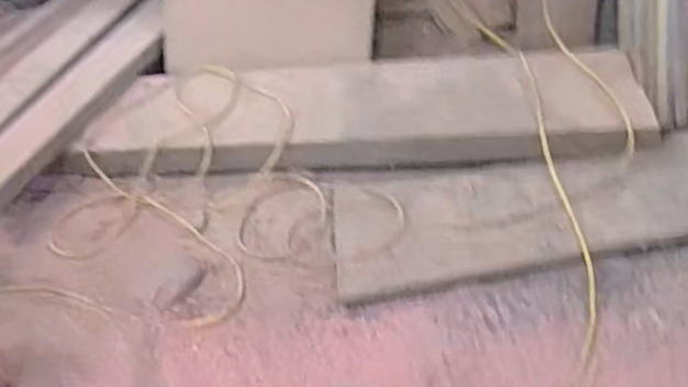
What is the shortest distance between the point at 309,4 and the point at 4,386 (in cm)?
95.3

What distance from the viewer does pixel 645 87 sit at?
4.004ft

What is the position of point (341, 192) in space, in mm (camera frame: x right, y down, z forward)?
(-5, -1, 1200)

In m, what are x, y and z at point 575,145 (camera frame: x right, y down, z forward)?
(0.367, -0.076, 1.126)

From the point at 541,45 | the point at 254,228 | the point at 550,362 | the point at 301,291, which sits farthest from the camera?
the point at 541,45

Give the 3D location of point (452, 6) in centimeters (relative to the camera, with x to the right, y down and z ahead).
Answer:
(23.8, -41.3, 156.4)

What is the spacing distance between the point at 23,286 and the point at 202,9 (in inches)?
27.37

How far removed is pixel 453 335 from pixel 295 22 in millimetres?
826

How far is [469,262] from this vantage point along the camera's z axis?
3.415 feet

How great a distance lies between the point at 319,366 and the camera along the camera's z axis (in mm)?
943

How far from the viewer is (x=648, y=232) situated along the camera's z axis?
1.03m

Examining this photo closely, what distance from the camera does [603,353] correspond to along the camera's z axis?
3.054 feet

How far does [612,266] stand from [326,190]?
0.47m

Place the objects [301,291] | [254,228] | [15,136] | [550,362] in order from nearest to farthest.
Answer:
[550,362] < [301,291] < [254,228] < [15,136]

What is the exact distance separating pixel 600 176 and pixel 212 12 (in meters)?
0.86

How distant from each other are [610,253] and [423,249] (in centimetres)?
26.8

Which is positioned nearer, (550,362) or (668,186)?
(550,362)

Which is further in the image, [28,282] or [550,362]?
[28,282]

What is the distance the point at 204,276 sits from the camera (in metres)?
1.09

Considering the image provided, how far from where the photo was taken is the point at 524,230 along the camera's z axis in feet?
3.47

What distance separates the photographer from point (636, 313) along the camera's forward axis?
0.96 metres

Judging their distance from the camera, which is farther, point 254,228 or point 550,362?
point 254,228

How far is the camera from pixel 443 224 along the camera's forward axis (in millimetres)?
1098
